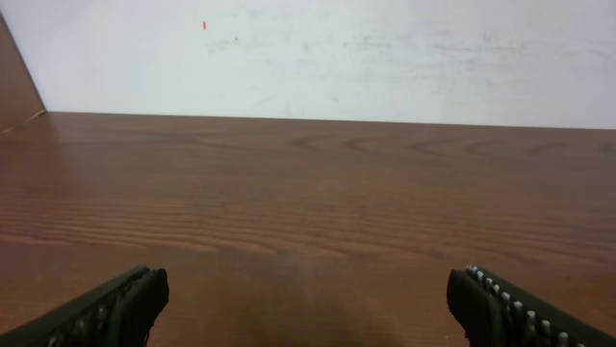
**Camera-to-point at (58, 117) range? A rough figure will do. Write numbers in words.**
Six hundred seven millimetres.

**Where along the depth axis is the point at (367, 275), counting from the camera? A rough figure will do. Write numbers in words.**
Three hundred three millimetres.

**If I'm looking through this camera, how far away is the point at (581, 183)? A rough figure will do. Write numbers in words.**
Four hundred forty-seven millimetres.

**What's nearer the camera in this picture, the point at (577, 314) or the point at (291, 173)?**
The point at (577, 314).

